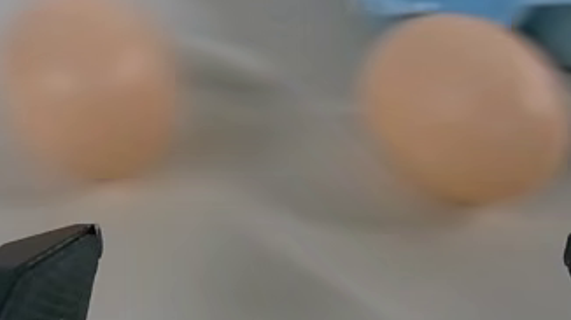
Question: I'm about to grab the egg located at (x=468, y=118). How wide is it? Reply in plain English.
Answer: A gripper closing on the egg located at (x=468, y=118) needs an opening of about 4.4 centimetres.

Question: What's the camera's distance to the egg located at (x=468, y=118)? Reply in plain English.
Answer: Relative to the camera, the egg located at (x=468, y=118) sits at a depth of 14.1 centimetres.

